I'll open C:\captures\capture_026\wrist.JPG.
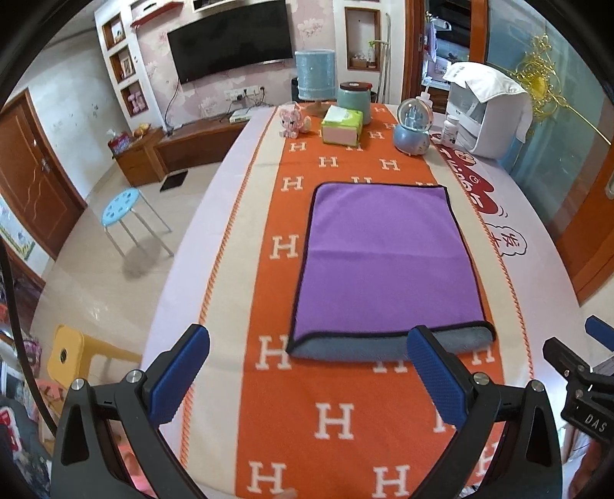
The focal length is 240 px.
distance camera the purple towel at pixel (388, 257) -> 356mm.
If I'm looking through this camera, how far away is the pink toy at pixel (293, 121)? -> 589mm.
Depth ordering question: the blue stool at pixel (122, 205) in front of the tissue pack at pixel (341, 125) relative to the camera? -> Nope.
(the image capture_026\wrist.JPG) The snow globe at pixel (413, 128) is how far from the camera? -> 489mm.
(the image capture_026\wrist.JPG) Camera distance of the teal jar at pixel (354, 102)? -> 583mm.
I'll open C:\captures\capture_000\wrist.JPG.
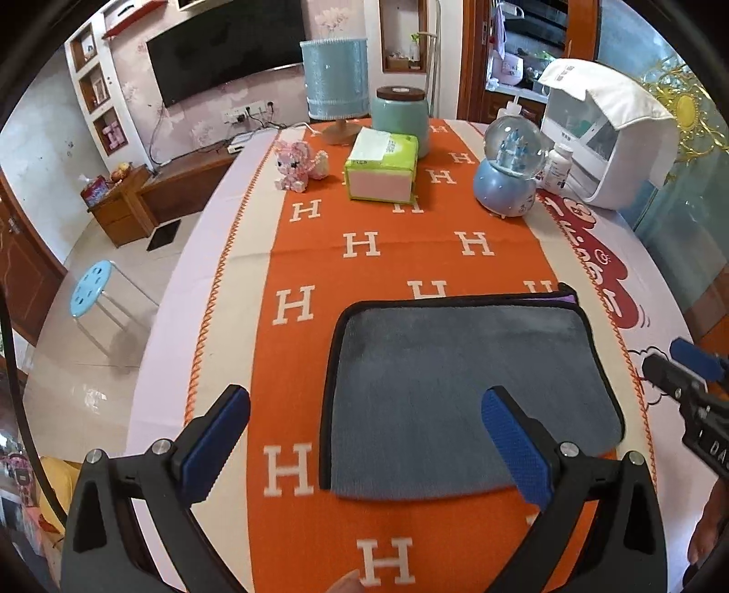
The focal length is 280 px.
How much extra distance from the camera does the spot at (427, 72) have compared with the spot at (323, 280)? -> 936mm.
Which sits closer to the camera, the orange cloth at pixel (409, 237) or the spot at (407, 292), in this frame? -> The spot at (407, 292).
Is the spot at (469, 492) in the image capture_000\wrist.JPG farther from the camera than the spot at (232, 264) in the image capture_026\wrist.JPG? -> Nope.
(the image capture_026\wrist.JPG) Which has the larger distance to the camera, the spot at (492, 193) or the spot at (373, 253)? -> The spot at (492, 193).
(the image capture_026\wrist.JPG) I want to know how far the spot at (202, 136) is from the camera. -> 1756mm.
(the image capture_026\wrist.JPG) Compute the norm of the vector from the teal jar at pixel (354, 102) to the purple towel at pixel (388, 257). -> 520mm.
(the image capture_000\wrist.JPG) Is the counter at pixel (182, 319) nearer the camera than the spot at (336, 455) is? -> Nope.
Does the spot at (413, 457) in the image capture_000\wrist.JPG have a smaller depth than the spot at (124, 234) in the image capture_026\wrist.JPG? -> Yep.
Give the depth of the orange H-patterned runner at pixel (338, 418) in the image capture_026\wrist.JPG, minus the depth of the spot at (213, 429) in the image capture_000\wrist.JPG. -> 156mm.
